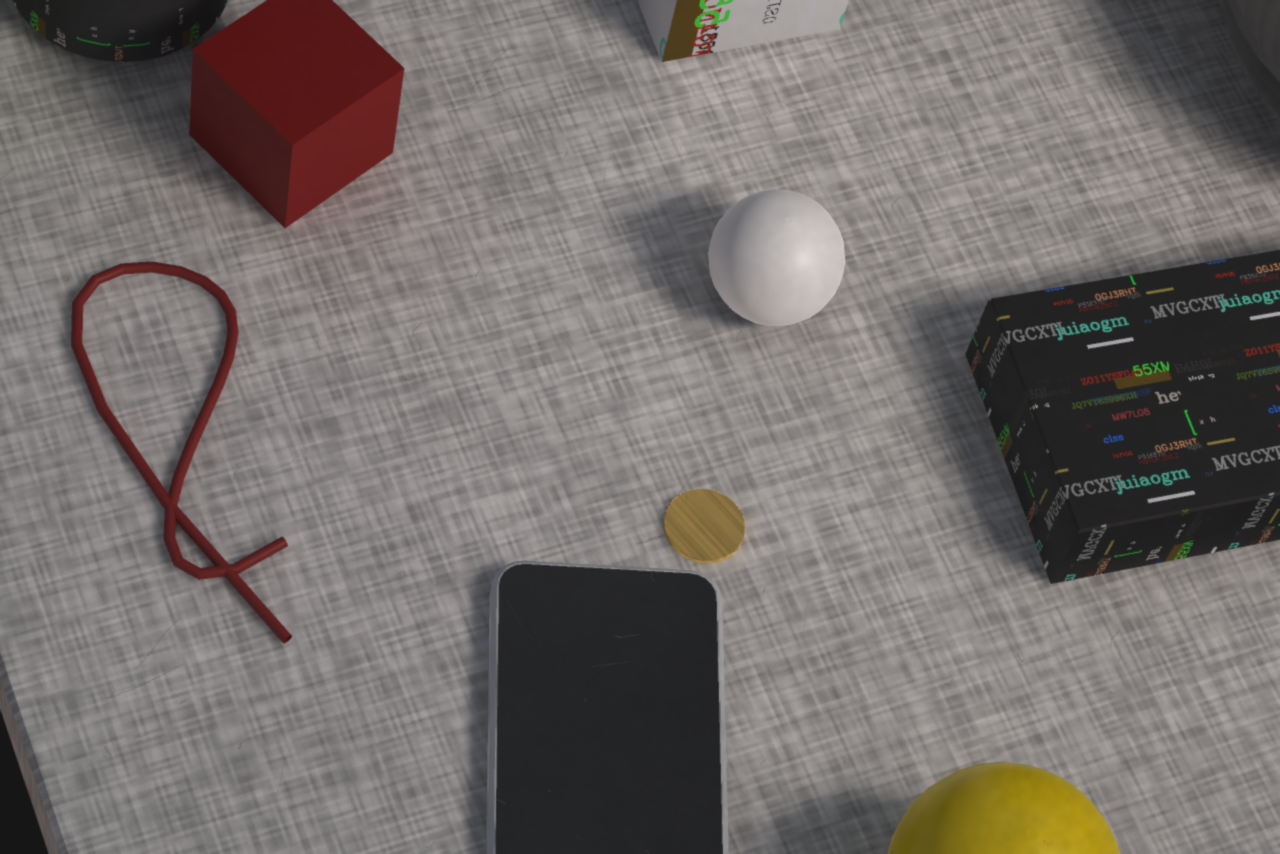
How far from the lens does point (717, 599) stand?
1.004m

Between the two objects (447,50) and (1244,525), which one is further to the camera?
(447,50)

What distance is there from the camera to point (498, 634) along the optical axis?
988 mm

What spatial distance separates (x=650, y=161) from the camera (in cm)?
109.1

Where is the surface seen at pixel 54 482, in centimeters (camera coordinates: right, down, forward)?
(-17.5, 1.7, 100.2)

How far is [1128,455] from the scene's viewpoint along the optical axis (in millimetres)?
1019

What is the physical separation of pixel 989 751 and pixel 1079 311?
14.3 centimetres

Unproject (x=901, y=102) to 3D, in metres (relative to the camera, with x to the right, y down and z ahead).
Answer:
(0.087, -0.108, 1.117)

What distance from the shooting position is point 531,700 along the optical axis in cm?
97.9

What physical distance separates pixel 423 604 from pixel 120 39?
0.696 ft

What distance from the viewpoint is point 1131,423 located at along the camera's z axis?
102.5 cm

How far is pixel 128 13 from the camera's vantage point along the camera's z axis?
105.2cm

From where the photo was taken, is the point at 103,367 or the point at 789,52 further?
the point at 789,52

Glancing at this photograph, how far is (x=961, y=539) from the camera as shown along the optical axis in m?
1.036

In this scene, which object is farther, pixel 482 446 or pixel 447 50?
pixel 447 50

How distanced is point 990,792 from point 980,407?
0.174 meters

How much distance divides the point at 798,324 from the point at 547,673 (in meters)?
0.155
